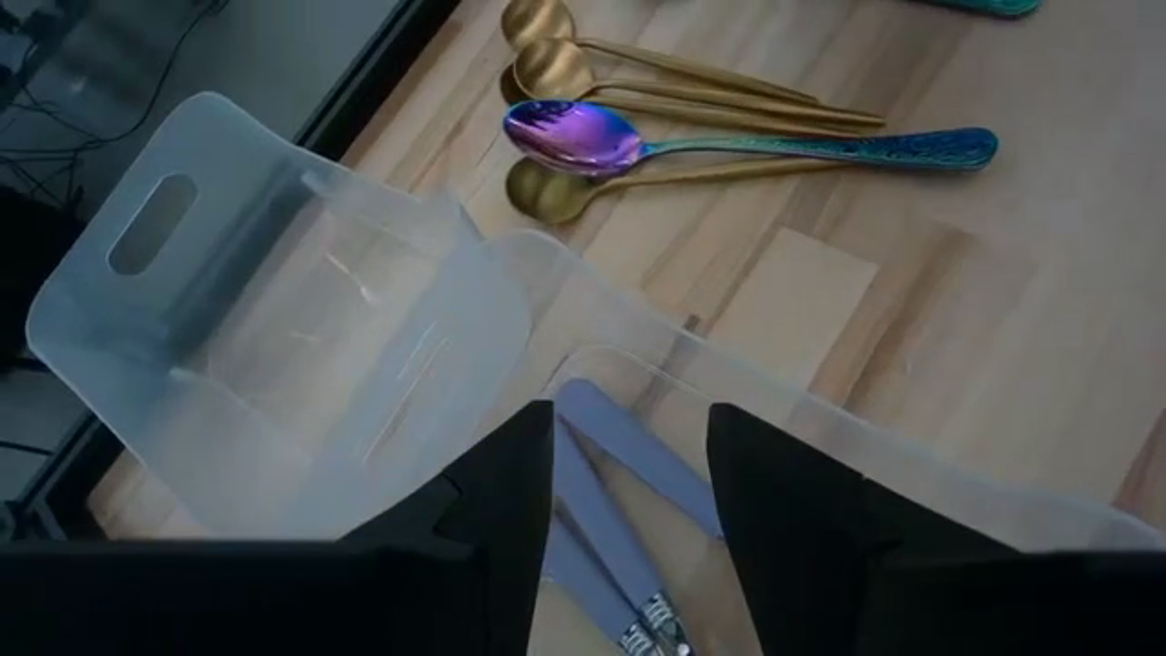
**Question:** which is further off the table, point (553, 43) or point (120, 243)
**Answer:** Point (120, 243).

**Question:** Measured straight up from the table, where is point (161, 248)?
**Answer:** 5.1 centimeters.

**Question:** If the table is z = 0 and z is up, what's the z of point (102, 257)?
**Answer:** 6.9 centimeters.

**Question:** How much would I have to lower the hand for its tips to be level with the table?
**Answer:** 12.3 centimeters.

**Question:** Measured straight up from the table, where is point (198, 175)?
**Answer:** 6.0 centimeters.

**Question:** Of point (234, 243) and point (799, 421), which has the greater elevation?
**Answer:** Point (234, 243).

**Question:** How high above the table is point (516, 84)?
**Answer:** 1.9 centimeters.

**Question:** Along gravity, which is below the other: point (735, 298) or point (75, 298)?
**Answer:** Point (735, 298).

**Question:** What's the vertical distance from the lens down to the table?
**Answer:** 22.9 centimeters.

